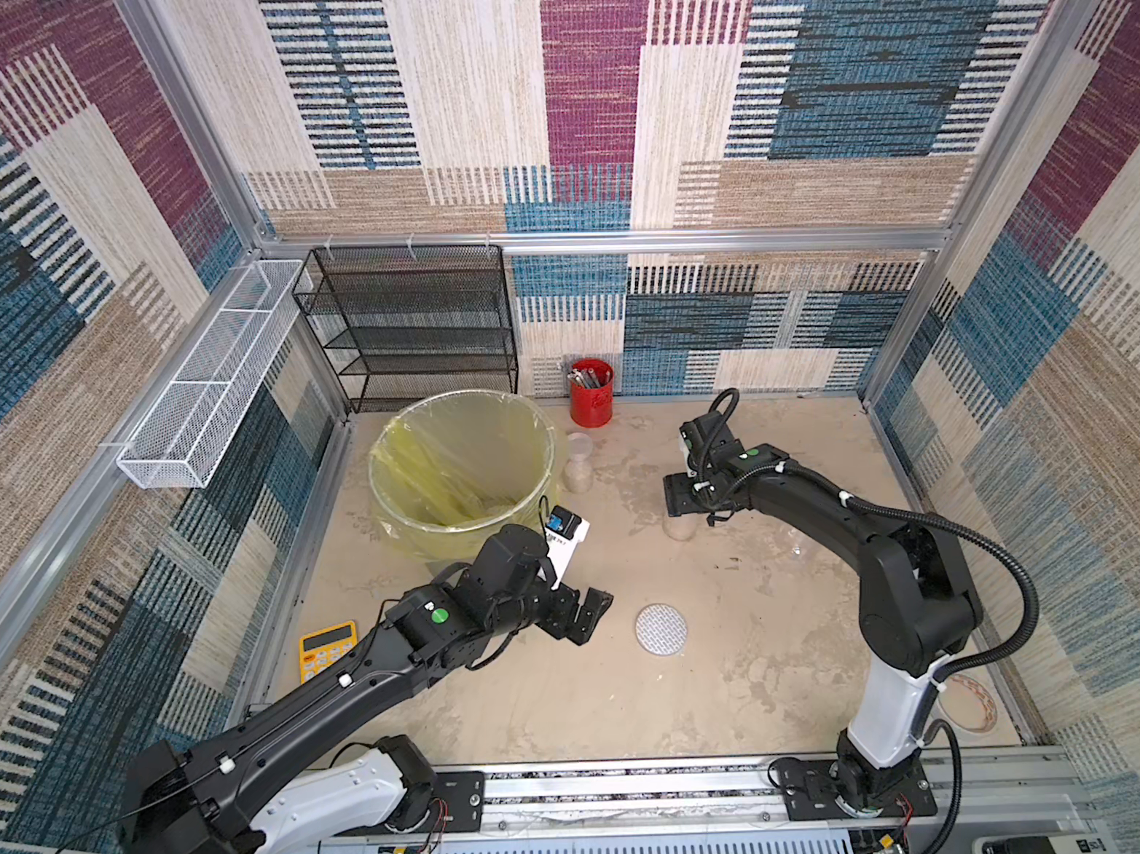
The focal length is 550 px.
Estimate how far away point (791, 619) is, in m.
0.92
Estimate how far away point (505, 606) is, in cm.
59.6
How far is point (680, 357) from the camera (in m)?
1.20
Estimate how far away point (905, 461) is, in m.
1.16
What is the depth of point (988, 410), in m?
0.91
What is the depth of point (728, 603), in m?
0.93
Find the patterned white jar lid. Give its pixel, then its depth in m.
(661, 629), 0.893 m
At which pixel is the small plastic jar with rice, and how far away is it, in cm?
(577, 475), 104.2 cm
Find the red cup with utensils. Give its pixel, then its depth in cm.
(591, 380), 105.8 cm
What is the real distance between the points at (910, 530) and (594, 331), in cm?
75.3
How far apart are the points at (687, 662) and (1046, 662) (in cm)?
52.1
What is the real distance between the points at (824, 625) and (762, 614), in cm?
10.0
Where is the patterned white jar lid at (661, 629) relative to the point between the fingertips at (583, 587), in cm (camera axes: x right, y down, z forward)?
12.4, 10.0, 13.5
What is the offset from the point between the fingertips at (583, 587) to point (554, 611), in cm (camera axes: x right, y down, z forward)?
-3.4, 0.5, -9.8
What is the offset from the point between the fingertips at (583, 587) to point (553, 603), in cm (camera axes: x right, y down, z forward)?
-3.5, -0.5, -9.9
